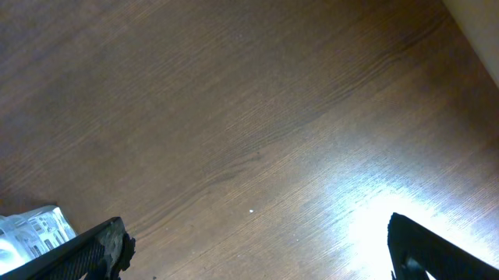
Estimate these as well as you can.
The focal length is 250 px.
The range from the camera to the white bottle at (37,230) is 33.1 centimetres.
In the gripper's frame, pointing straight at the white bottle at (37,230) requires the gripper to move down.
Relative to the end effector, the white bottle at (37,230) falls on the left.
